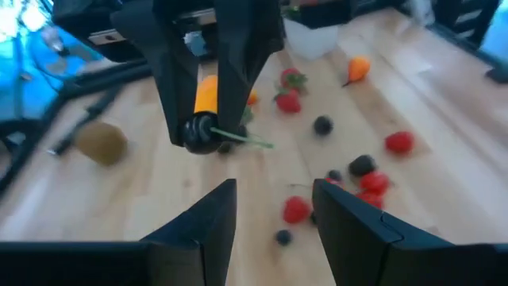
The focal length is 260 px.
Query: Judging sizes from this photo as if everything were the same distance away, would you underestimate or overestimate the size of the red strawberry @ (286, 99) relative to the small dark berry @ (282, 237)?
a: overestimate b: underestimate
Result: b: underestimate
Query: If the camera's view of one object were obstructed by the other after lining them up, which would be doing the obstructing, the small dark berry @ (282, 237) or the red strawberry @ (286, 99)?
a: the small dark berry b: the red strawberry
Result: a: the small dark berry
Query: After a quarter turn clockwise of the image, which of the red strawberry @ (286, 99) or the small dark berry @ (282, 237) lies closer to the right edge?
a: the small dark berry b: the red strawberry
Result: b: the red strawberry
